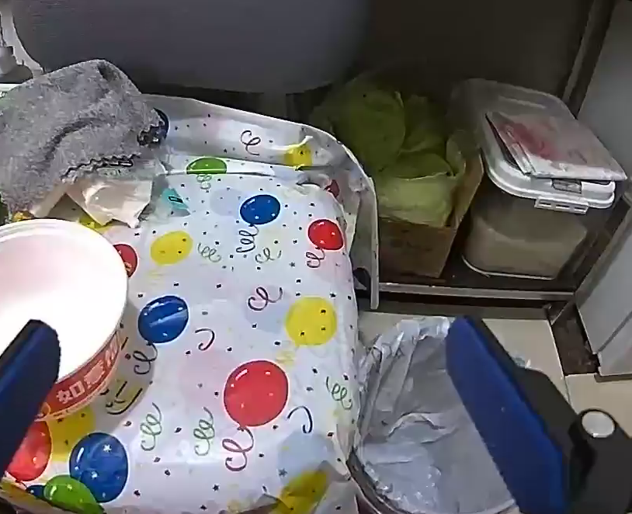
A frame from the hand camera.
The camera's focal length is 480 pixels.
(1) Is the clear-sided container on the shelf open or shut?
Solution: Shut
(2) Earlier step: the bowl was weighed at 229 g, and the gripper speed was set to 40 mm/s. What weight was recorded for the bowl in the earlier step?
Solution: 229 g
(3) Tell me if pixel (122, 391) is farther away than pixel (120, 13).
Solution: No.
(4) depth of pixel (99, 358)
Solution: About 24.0 cm.
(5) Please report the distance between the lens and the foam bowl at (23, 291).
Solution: About 31.0 cm.
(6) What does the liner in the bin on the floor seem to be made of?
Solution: It seems to be made of thin plastic.
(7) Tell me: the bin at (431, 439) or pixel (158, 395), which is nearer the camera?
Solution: Pixel (158, 395).
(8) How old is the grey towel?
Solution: I can't tell the grey towel's age from the photo.
